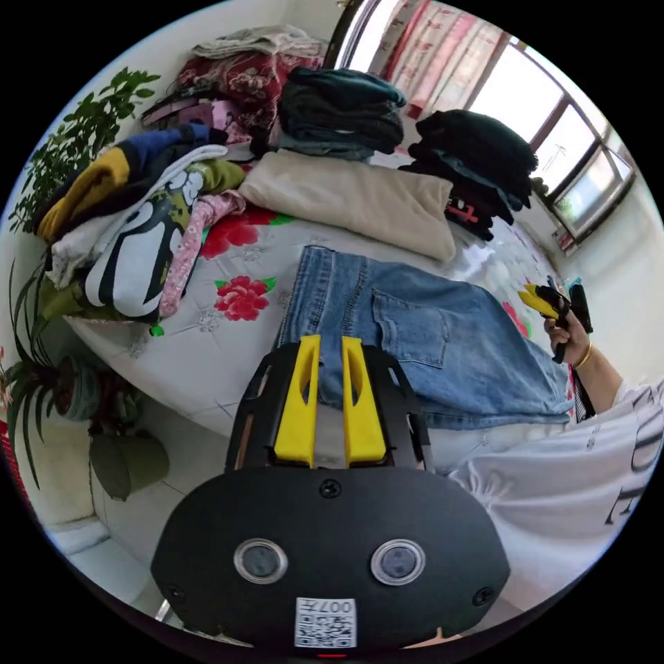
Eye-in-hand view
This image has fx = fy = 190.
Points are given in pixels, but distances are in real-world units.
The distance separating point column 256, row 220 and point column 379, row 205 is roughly 27.7 centimetres.
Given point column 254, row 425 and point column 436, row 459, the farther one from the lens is point column 436, row 459.
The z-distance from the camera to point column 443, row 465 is 24.8 centimetres.
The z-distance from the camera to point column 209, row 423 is 20.2 centimetres.
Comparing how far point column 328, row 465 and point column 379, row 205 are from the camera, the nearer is point column 328, row 465.
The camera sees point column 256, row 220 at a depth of 32.8 centimetres.
